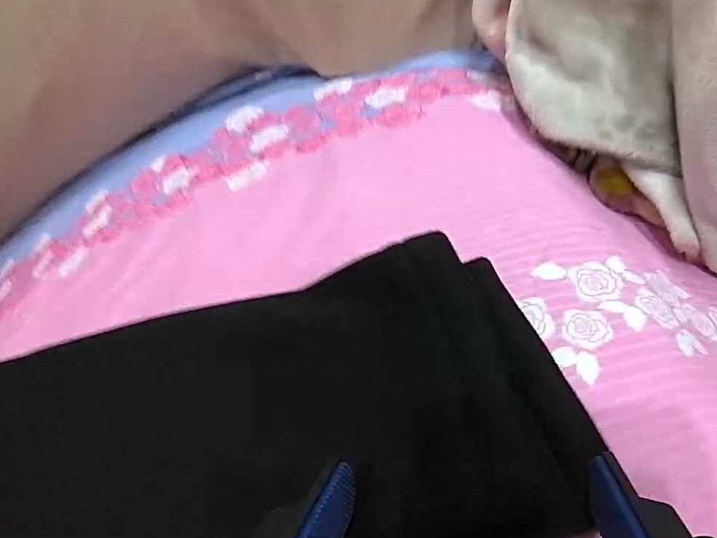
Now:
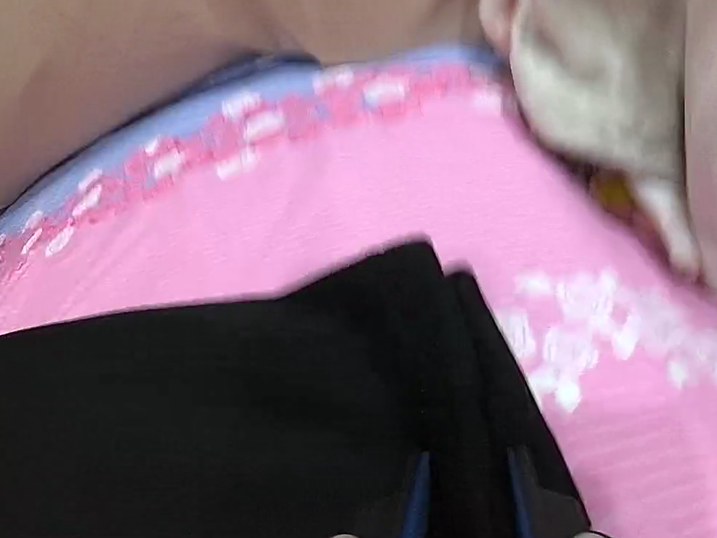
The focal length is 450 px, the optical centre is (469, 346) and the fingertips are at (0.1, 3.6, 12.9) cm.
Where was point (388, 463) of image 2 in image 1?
[413, 443]
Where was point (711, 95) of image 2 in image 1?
[699, 85]
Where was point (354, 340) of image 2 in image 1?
[373, 329]
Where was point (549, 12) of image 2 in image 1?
[541, 16]
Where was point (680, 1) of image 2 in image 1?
[665, 0]
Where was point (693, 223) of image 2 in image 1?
[690, 205]
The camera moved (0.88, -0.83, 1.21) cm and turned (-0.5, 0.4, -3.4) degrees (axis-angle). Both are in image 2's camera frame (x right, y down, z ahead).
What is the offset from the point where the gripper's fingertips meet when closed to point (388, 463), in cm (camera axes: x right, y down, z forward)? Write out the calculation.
In image 1: (413, 443)
Lens distortion: too large to triangulate
Depth by eye ≈ 13.7 cm
Right of the camera ≈ -2.6 cm
Down from the camera ≈ 3.7 cm
From the fingertips = (right, down, depth) - fingertips = (-2.6, 3.7, 13.7) - (0.1, 3.6, 12.9) = (-2.7, 0.1, 0.8) cm
Would closing now pinch that exact spot? maybe
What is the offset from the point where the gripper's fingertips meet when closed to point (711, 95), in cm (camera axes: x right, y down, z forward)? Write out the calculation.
In image 1: (699, 85)
Lens distortion: too large to triangulate
Depth by eye ≈ 16.1 cm
Right of the camera ≈ 11.1 cm
Down from the camera ≈ -11.6 cm
From the fingertips = (right, down, depth) - fingertips = (11.1, -11.6, 16.1) - (0.1, 3.6, 12.9) = (11.0, -15.2, 3.2) cm
Would closing now pinch that exact spot? no
